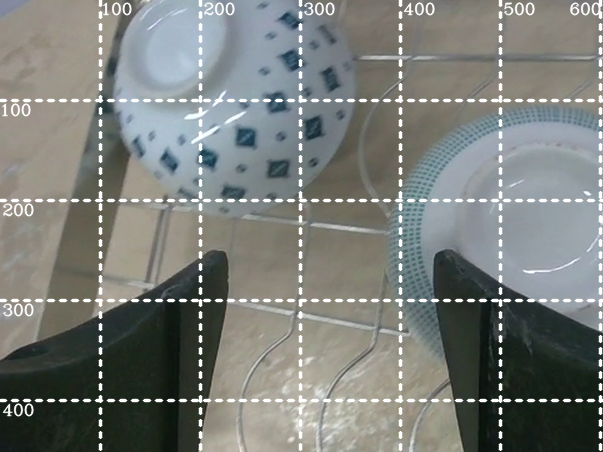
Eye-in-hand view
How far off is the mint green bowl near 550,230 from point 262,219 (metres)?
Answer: 0.166 meters.
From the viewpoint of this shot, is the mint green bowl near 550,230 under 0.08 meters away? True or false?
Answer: False.
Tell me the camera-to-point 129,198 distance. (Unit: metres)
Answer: 0.322 meters.
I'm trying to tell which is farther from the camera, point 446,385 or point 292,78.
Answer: Point 446,385.
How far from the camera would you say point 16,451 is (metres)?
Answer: 0.059 meters.
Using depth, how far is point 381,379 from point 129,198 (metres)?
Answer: 0.194 meters.
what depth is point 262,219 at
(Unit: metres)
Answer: 0.286 meters.
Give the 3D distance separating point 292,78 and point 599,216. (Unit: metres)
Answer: 0.123 meters.
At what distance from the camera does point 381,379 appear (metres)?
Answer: 0.245 meters.
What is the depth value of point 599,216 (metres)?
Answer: 0.153 meters.
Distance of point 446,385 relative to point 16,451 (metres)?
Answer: 0.209 meters.
